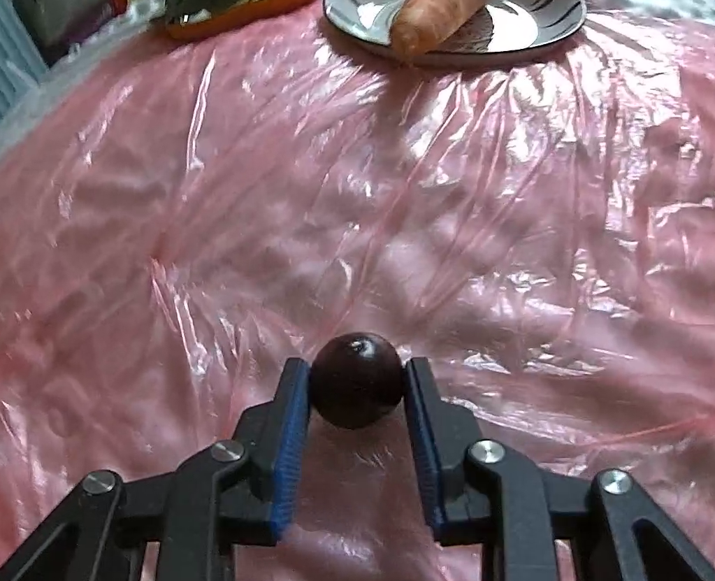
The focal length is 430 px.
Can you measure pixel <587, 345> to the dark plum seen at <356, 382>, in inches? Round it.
3 inches.
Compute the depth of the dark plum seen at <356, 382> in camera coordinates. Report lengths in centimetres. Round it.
12 centimetres.
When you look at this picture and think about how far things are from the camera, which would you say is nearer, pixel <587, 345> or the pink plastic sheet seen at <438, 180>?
Pixel <587, 345>.
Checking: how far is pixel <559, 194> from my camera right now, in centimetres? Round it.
15 centimetres.
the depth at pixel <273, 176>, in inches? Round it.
7 inches.
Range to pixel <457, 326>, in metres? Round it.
0.14 metres.
